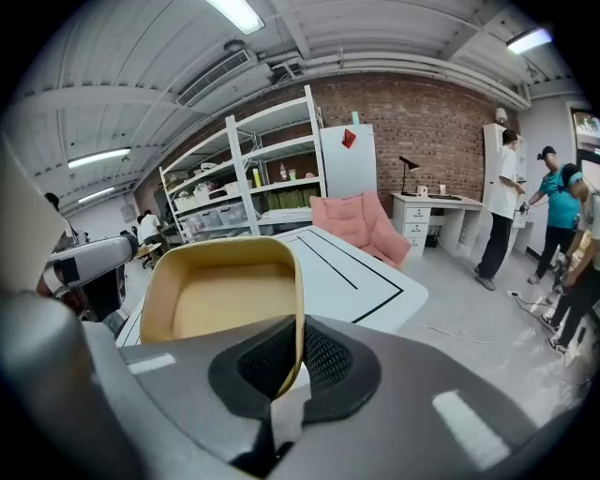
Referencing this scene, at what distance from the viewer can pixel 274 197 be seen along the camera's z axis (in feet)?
6.35

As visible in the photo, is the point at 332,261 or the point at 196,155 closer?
the point at 332,261

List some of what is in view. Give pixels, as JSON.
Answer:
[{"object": "container", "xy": [226, 295]}]

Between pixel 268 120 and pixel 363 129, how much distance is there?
115.1 cm

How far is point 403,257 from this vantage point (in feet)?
2.67

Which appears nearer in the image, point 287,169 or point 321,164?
point 321,164

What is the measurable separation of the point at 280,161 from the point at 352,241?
5.543 feet

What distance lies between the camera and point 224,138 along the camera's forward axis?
1595 millimetres

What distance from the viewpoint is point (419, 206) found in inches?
51.03

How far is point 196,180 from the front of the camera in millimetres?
1866

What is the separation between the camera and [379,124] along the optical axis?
1443 millimetres

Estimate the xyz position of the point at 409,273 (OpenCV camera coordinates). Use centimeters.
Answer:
(122.7, 32.0, 133.5)

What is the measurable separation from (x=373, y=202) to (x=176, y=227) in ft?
14.73

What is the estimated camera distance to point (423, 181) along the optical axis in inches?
62.72

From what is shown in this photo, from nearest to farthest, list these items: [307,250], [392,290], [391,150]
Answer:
[392,290]
[307,250]
[391,150]

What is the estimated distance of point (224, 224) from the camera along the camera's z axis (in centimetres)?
198.5

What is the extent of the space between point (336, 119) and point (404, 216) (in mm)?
1601

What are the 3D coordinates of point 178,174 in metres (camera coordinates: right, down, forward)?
(-2.579, -1.494, 2.297)
